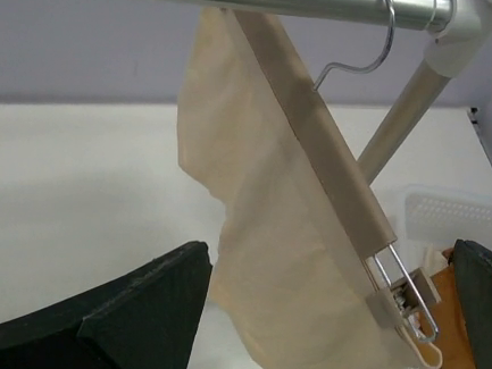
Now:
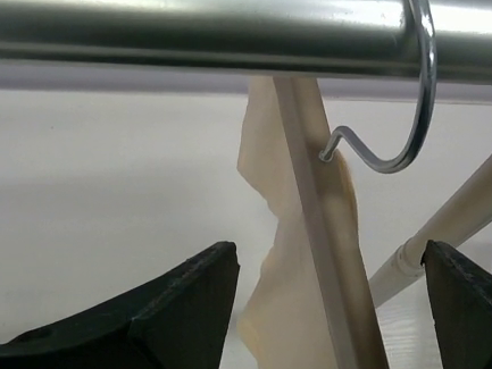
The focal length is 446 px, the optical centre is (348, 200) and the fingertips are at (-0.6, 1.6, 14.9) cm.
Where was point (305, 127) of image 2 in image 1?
[292, 72]
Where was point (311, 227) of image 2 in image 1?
[305, 137]
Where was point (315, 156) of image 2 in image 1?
[309, 91]
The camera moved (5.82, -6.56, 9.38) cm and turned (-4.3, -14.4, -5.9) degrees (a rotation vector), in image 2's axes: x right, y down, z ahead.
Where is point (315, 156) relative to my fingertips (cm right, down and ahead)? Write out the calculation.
In image 1: (309, 91)
Lens distortion: small
Without the rotation = (309, 91) rotated by (4.3, 14.4, 5.9) degrees = (436, 55)
Shift in x = 436 - 315 = 121 px
Pixels from centre = 436 - 348 = 88 px
Depth = (focal length * move right - pixels from centre * move ahead) / shift = (446 * 5.82 - 88 * 9.38) / 121 = (2595.72 - 825.44) / 121 = 1770.28 / 121 = 14.6 cm
Right of the camera = (x - centre x) * depth / focal length = (315 - 348) * 14.6 / 446 = -1.1 cm
Down from the camera = (y - centre y) * depth / focal length = (156 - 200) * 14.6 / 446 = -1.4 cm
Offset = (right, down, depth) - fingertips = (-1.1, -1.4, 14.6) - (-0.6, 1.6, 14.9) = (-0.5, -3.0, -0.3) cm
Between the fingers? no
